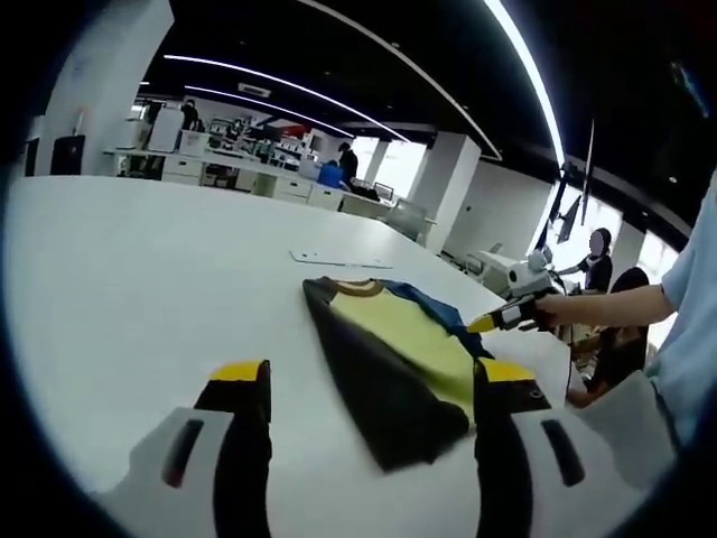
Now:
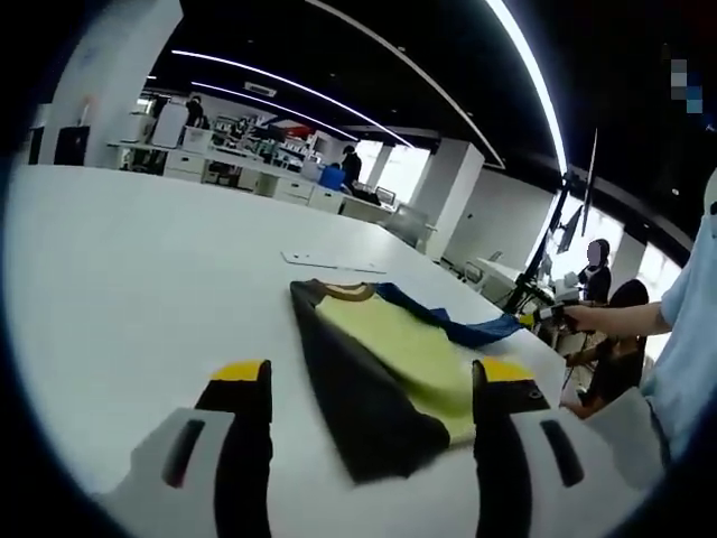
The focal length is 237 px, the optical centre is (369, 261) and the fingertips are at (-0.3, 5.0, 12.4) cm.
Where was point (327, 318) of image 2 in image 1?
[342, 314]
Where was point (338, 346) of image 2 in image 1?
[356, 341]
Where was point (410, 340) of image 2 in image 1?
[423, 332]
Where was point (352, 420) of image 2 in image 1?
[375, 412]
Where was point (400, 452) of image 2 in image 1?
[422, 441]
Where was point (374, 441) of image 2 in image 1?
[398, 430]
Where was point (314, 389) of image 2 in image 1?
[335, 383]
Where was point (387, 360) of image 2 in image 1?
[403, 352]
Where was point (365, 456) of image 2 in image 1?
[387, 449]
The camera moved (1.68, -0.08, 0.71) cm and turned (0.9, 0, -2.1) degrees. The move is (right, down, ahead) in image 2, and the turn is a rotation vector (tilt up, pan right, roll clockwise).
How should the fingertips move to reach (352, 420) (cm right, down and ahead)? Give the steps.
Match in image 1: (375, 412)
Lens distortion: too large to triangulate
Depth by eye ≈ 18.3 cm
Right of the camera ≈ -1.6 cm
Down from the camera ≈ 14.8 cm
Offset = (right, down, depth) − fingertips = (-1.6, 14.8, 18.3) − (-0.3, 5.0, 12.4) = (-1.3, 9.8, 5.9) cm
Between the fingers? no
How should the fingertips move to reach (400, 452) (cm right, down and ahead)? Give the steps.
Match in image 1: (422, 441)
Lens distortion: too large to triangulate
Depth by eye ≈ 16.2 cm
Right of the camera ≈ 2.9 cm
Down from the camera ≈ 17.4 cm
Offset = (right, down, depth) − fingertips = (2.9, 17.4, 16.2) − (-0.3, 5.0, 12.4) = (3.2, 12.4, 3.8) cm
Between the fingers? no
